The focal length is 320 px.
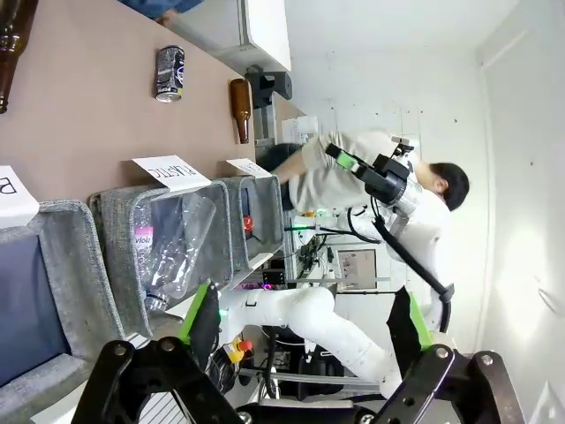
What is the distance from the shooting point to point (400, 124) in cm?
310.6

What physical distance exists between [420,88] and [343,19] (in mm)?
1102

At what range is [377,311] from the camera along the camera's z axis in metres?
3.313

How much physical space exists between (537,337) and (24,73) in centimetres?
299.2

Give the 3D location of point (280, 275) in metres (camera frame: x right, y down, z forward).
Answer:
(-0.013, 0.374, 2.025)

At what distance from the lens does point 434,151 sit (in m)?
3.026

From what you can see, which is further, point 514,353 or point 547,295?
point 514,353

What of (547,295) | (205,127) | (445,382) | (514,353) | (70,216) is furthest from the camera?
(514,353)

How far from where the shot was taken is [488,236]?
114.69 inches

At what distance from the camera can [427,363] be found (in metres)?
0.087

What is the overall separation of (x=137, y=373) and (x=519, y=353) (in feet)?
10.111

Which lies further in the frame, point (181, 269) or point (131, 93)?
point (181, 269)

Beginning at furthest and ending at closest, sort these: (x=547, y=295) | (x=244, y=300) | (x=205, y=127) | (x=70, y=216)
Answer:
(x=547, y=295), (x=244, y=300), (x=205, y=127), (x=70, y=216)

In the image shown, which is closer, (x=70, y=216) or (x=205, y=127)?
(x=70, y=216)

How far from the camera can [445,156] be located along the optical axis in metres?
2.994

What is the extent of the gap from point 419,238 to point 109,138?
25.13 inches

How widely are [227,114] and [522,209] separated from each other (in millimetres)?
2576

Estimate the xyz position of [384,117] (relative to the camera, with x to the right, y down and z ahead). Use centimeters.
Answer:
(107.5, -104.0, 315.0)

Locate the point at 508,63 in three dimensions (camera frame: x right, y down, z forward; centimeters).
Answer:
(196.8, -133.3, 204.9)

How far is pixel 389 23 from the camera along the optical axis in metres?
2.457

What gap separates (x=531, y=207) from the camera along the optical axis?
202.0 centimetres

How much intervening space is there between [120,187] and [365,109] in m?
3.143

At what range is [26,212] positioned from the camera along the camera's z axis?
243 mm
